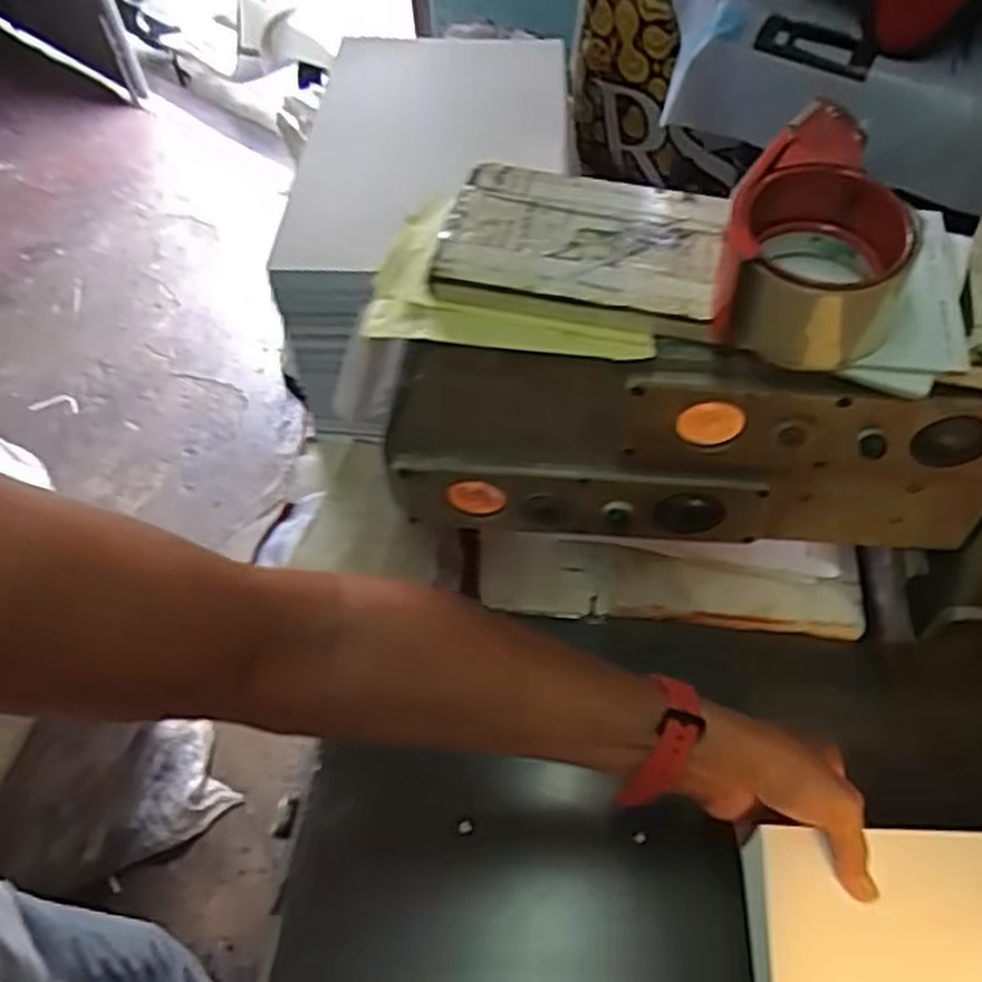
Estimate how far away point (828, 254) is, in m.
0.383
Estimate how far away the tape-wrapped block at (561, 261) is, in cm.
46.4
